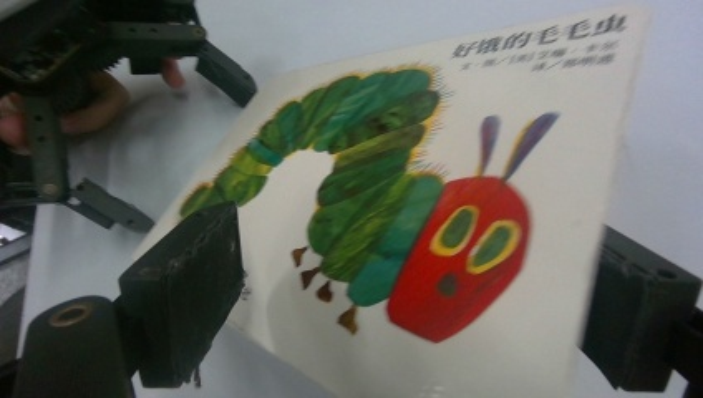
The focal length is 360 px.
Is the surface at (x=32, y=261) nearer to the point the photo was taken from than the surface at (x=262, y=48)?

Yes

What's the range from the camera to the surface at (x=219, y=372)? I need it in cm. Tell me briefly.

15.0 cm.

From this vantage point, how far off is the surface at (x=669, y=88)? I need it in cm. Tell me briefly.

Around 17.2 cm.

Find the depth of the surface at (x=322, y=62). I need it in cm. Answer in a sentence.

It's about 23.9 cm away.

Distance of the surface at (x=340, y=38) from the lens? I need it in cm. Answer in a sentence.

I'd say 24.7 cm.

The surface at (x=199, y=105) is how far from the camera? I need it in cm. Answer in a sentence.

That's 24.5 cm.

